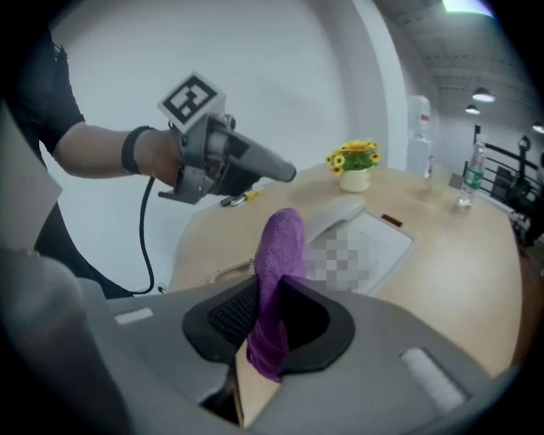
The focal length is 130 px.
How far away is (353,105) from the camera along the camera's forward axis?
71.4cm

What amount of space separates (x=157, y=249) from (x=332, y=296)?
0.90m

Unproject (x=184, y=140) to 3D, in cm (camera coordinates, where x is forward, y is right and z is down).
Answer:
(10.8, -9.3, -7.8)

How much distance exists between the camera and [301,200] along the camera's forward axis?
45.0 centimetres

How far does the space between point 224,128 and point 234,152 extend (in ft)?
0.09

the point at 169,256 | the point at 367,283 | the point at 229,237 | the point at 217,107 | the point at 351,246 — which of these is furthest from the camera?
the point at 169,256

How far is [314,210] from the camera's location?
1.250 ft

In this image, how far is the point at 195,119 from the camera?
103 mm

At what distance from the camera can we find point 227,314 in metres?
0.06

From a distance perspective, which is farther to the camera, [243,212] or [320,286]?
[243,212]

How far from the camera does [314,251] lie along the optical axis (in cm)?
20.6

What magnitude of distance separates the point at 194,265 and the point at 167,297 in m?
0.30

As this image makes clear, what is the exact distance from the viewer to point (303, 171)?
0.76 m

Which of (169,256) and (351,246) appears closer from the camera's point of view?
(351,246)

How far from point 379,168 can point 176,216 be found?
109.1cm

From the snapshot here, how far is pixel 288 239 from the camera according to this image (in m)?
0.11

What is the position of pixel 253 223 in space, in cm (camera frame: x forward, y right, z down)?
(40.6, -6.1, 2.7)

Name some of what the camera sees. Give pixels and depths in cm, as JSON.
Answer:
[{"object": "purple terry cloth", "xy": [280, 247], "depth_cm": 10.6}]
